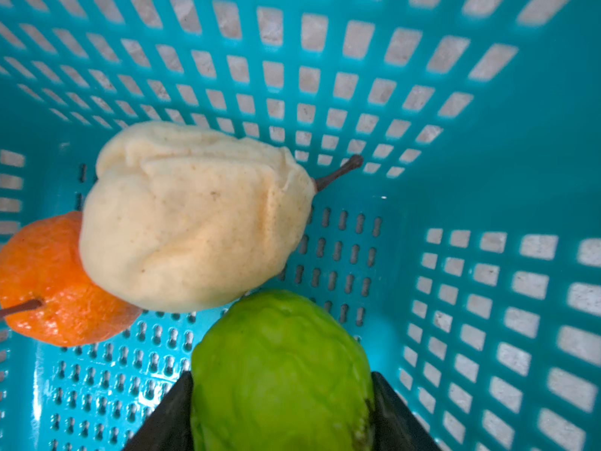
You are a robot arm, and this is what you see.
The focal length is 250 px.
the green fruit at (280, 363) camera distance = 0.068 meters
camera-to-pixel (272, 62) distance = 0.074 meters
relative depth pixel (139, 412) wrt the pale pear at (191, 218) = 0.061 meters
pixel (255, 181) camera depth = 0.078 meters
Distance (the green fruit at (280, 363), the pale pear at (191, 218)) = 0.046 meters
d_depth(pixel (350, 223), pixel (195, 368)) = 0.060 meters
